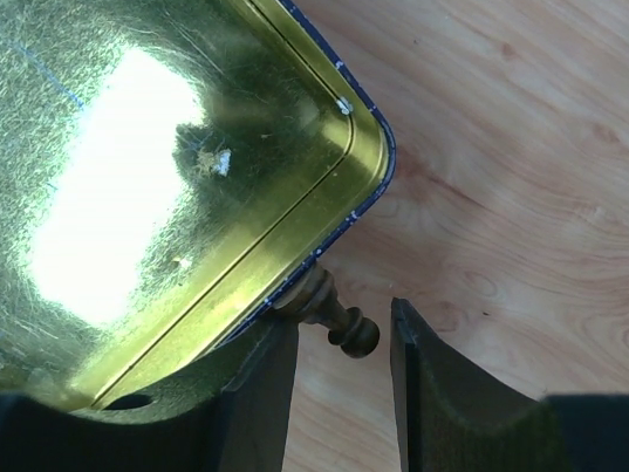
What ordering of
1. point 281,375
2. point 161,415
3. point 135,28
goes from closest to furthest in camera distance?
1. point 161,415
2. point 281,375
3. point 135,28

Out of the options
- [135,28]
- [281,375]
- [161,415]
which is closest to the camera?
[161,415]

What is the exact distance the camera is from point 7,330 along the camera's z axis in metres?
0.176

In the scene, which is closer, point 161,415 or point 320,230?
point 161,415

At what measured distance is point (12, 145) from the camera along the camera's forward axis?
167 mm

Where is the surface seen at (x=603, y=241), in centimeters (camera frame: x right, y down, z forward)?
(10.2, 0.2, 16.8)

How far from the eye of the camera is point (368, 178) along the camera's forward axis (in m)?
0.165

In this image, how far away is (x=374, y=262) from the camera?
0.570 feet

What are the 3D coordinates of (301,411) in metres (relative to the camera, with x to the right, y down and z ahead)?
(-0.004, 0.063, 0.181)

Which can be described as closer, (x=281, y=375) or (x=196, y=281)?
(x=281, y=375)

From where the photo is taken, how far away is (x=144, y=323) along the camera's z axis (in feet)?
0.575

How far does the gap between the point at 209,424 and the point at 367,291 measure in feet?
0.373

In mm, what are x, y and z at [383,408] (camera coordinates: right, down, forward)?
(25, 62, 179)

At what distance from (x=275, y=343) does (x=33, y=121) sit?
113 mm

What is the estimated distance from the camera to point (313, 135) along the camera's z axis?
0.539ft

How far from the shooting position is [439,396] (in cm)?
7.4

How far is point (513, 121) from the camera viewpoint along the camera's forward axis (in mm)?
165

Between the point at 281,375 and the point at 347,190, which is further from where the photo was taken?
the point at 347,190

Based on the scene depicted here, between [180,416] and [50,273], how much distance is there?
0.431ft

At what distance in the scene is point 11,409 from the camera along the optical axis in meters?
0.036

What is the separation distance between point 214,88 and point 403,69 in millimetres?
61

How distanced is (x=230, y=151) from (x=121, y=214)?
41mm

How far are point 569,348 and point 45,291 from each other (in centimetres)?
18.2
